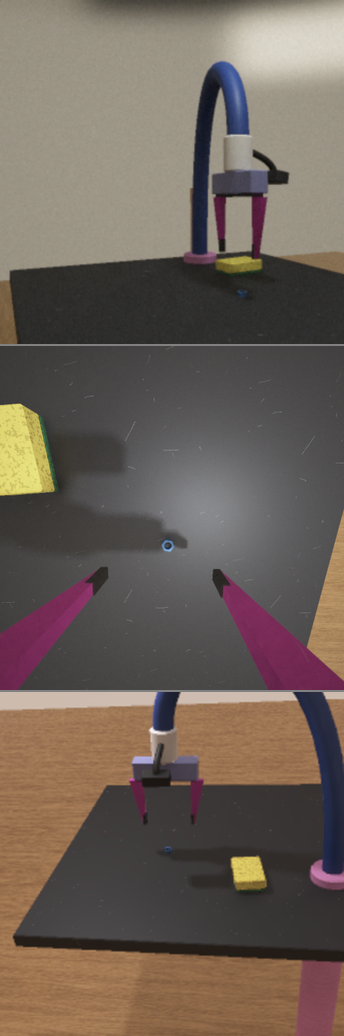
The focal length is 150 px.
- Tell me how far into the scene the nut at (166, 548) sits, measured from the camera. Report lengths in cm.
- 21.1 centimetres
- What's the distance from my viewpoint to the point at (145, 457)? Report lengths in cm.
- 19.3 centimetres
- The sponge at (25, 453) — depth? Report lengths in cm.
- 16.2 centimetres
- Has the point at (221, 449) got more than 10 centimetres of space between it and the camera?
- Yes
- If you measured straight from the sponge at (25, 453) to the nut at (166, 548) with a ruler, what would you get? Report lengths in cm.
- 20.1 centimetres
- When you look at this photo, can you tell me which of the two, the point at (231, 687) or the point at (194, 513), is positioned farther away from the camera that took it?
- The point at (231, 687)
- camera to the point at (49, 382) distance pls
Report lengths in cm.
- 17.6 centimetres
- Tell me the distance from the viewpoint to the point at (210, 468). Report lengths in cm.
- 19.8 centimetres
